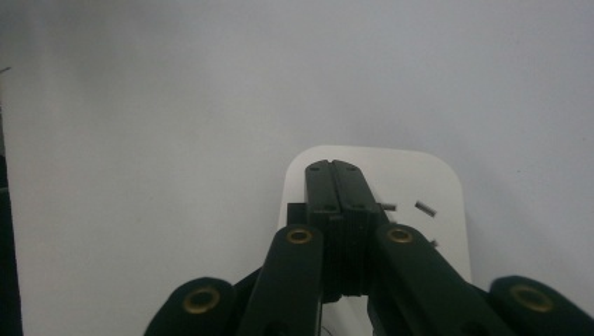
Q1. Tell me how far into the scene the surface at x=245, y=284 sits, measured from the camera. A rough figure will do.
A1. 7 centimeters

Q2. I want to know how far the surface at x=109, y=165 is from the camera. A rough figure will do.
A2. 16 centimeters

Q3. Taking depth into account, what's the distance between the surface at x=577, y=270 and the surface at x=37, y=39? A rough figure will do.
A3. 33 centimeters

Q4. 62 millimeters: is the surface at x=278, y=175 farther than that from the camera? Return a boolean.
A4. true

